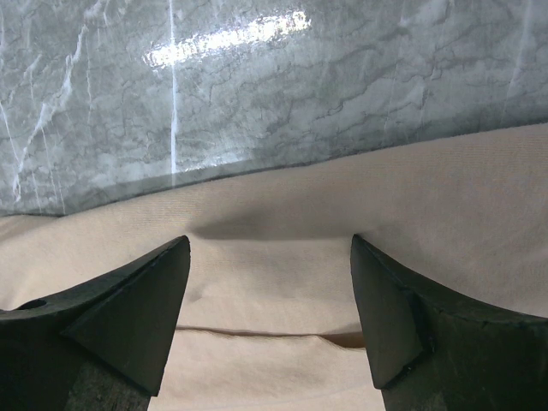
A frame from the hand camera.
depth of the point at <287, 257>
It's 16.4 centimeters away.
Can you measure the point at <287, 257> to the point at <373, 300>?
They're about 6.1 centimeters apart.
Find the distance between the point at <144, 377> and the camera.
That's 10.0 centimeters.
